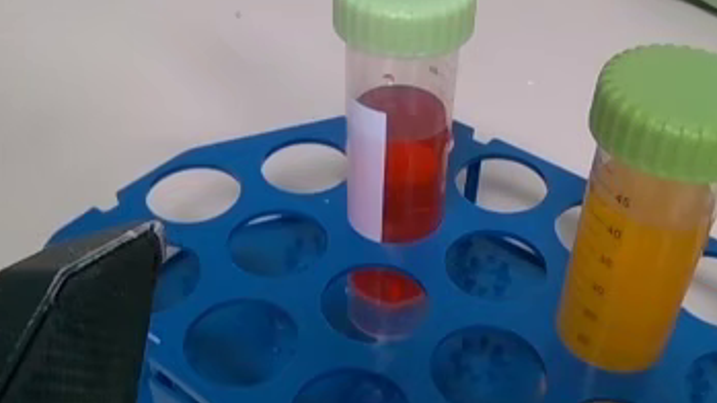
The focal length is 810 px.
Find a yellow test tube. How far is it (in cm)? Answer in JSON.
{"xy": [678, 114], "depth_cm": 15.3}
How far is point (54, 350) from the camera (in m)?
0.070
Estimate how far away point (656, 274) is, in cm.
17.2
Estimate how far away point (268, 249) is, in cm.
23.5
